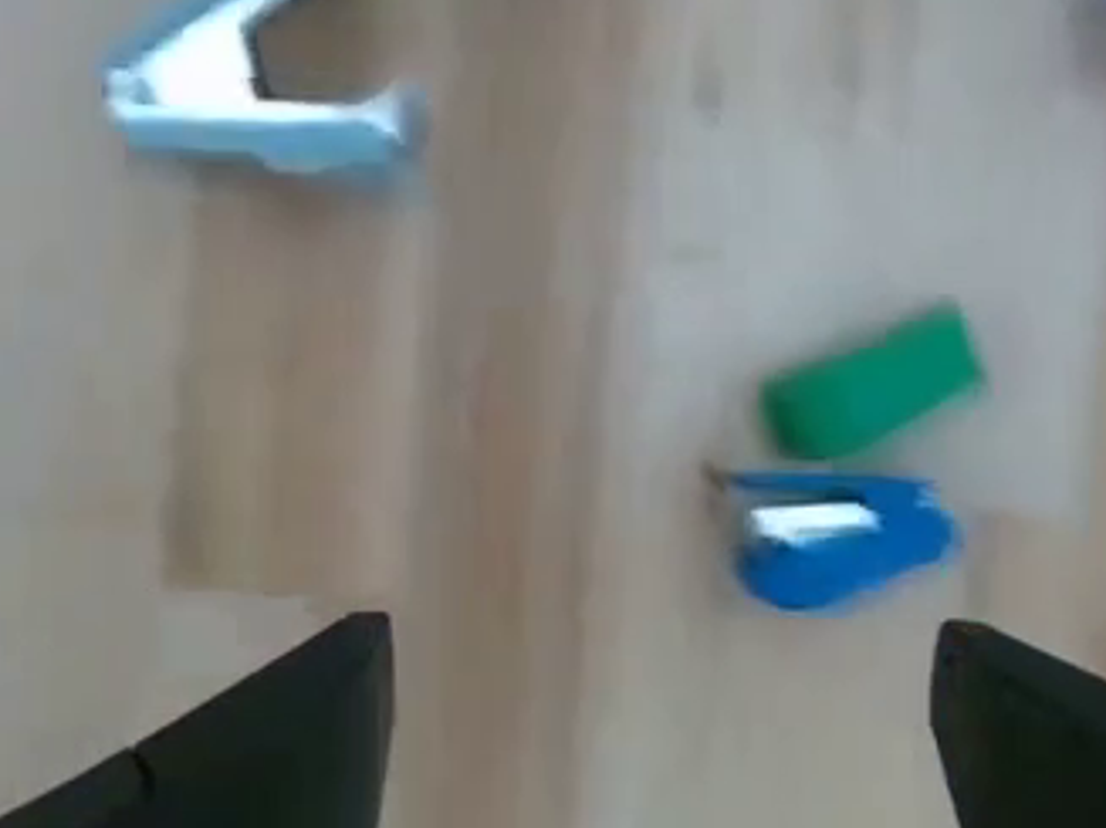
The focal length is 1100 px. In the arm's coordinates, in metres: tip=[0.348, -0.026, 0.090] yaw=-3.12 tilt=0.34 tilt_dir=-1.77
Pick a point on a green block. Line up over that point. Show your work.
Green block: pixel (843, 400)
Going straight down, the gripper lands at: (580, 559)
Error right in the image ≈ 0.046 m
Error up in the image ≈ 0.029 m
Image right, in the arm's axes = (cos(yaw), sin(yaw)) = (cos(-3.12), sin(-3.12)) = (-1.000, -0.022)
Image up, in the arm's axes = (-sin(yaw), cos(yaw)) = (0.022, -1.000)
Move = error right · image right + error up · image up = 0.046 · (-1.000, -0.022) + 0.029 · (0.022, -1.000) = (-0.045, -0.030) m
Goal = tip + move = (0.348, -0.026) + (-0.045, -0.030) = (0.303, -0.056) m
Length of the move = √((-0.045)² + (-0.030)²) = 0.054 m
Lined up before the move (within 0.02 m)? 0.054 ≥ 0.02, so no
